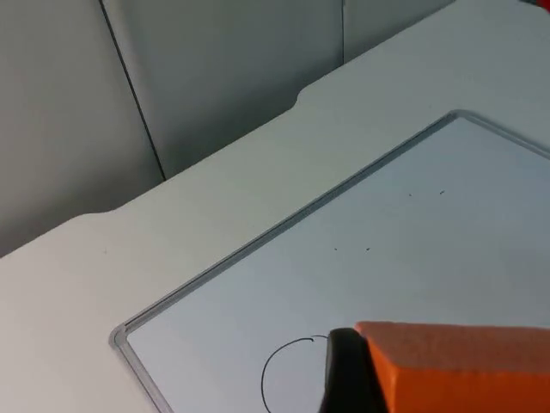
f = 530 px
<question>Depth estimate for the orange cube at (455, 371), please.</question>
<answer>0.084m.</answer>
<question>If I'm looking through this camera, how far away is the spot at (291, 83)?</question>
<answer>0.935m.</answer>
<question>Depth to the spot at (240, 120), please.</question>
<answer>0.902m.</answer>
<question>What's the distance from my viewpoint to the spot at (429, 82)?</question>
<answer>0.874m.</answer>
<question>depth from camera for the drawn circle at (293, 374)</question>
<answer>0.529m.</answer>
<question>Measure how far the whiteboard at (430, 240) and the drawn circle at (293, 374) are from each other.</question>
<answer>0.234m.</answer>
